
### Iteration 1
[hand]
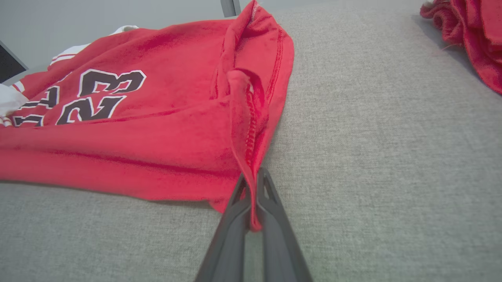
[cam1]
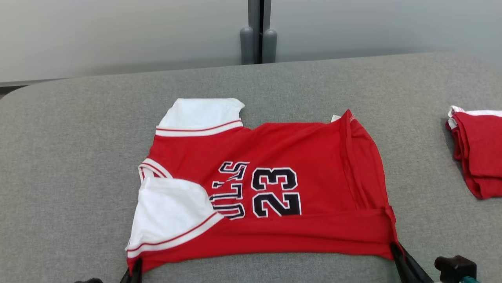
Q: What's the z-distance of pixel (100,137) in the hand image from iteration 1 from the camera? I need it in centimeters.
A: 14.0 cm

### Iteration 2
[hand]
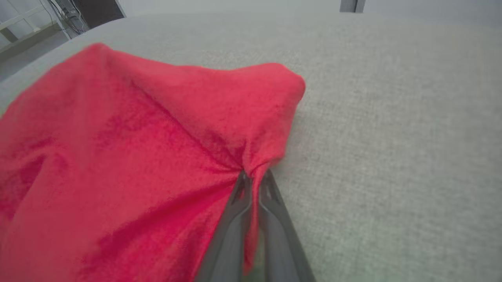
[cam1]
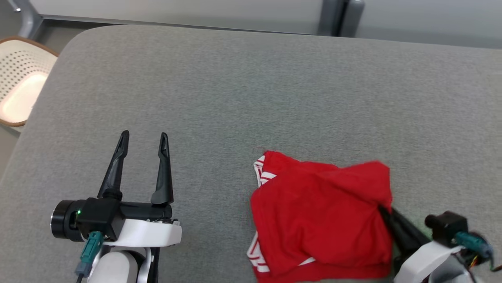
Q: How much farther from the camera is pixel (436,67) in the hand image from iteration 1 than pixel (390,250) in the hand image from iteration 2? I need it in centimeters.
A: 6.2 cm
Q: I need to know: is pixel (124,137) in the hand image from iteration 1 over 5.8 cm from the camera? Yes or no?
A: yes
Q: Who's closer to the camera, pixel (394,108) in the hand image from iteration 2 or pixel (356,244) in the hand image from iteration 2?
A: pixel (356,244) in the hand image from iteration 2
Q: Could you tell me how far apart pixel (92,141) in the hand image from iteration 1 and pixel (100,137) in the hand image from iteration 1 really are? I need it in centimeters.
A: 0.6 cm
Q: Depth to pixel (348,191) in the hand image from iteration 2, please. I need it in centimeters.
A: 10.6 cm
